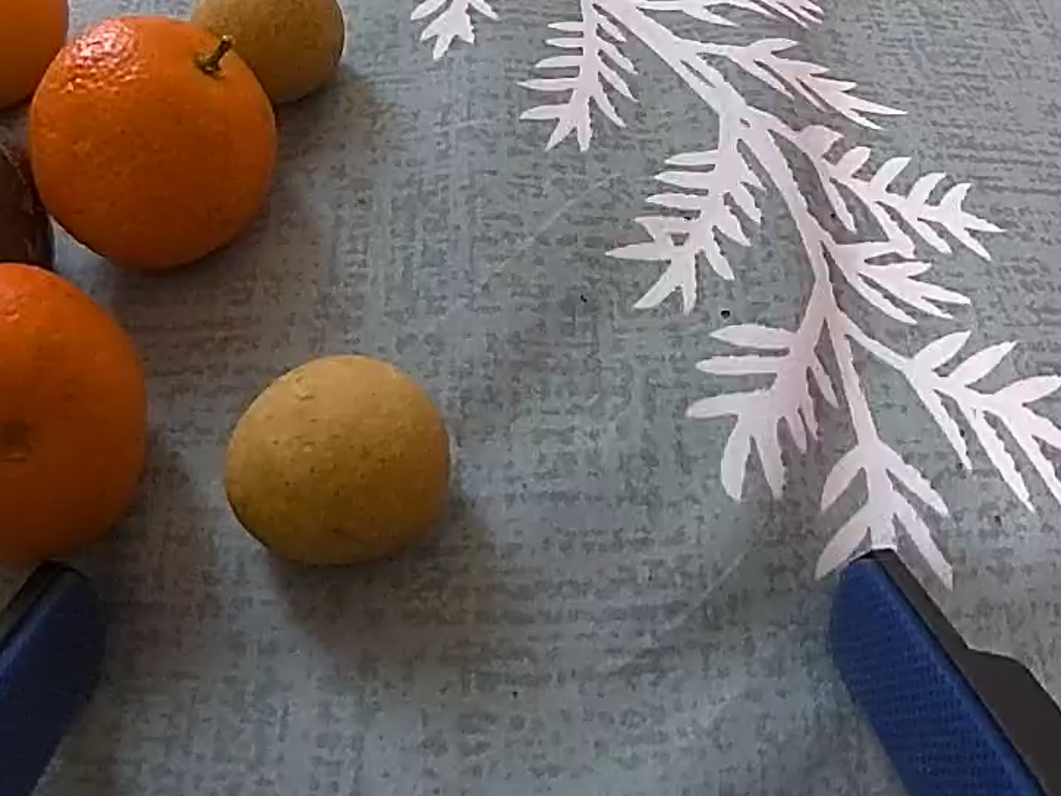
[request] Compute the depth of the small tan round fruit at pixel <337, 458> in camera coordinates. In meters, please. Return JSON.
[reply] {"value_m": 0.102}
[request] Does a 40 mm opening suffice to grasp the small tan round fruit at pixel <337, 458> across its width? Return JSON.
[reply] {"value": true}
